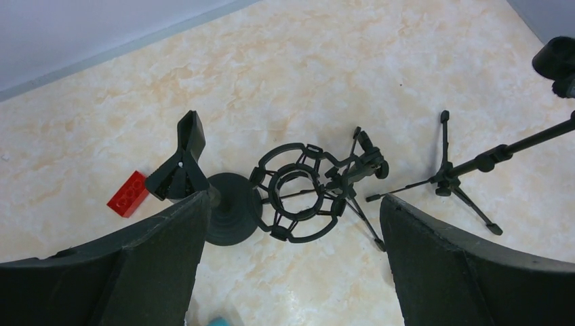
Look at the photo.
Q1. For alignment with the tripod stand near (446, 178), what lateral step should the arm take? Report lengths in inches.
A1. Right: 9.1 in.

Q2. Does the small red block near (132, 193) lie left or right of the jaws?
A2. Left.

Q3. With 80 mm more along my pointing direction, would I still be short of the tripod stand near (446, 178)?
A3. Yes.

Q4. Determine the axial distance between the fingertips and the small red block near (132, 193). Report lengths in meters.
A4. 0.163 m.

